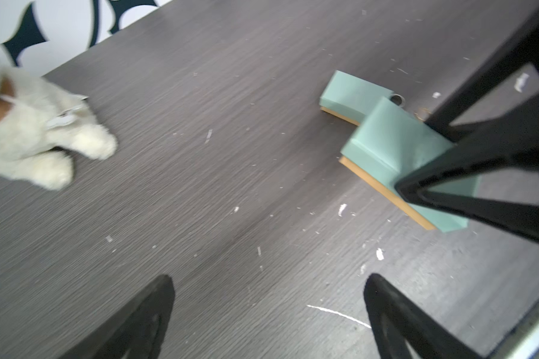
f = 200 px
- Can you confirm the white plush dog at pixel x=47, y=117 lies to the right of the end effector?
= no
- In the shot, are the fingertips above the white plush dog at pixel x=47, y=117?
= no
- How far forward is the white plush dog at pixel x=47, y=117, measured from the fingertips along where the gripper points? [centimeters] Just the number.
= 19.4
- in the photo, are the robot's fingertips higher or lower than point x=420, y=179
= lower
